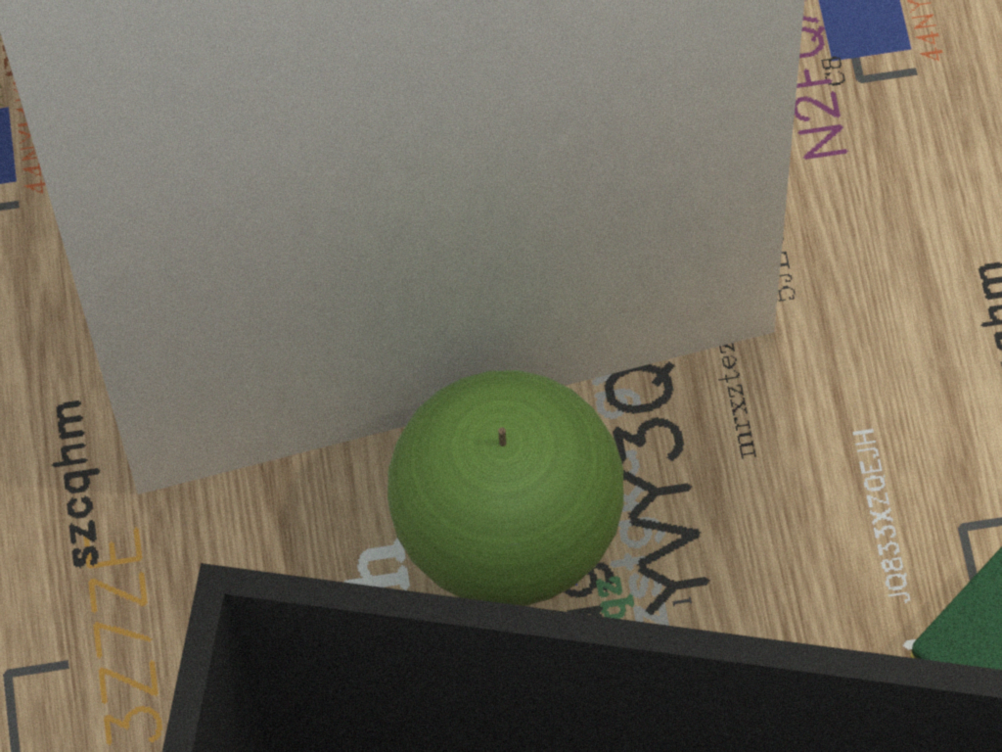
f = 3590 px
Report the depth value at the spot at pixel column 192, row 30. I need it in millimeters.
1031 millimeters
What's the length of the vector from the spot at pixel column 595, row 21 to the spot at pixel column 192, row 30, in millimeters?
130 millimeters
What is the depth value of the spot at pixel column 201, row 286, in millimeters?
1169 millimeters
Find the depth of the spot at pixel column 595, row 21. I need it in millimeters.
1086 millimeters
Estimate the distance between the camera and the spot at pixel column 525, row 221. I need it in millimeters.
1189 millimeters
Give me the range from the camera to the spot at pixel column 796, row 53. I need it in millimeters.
1136 millimeters
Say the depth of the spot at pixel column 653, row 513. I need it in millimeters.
1287 millimeters
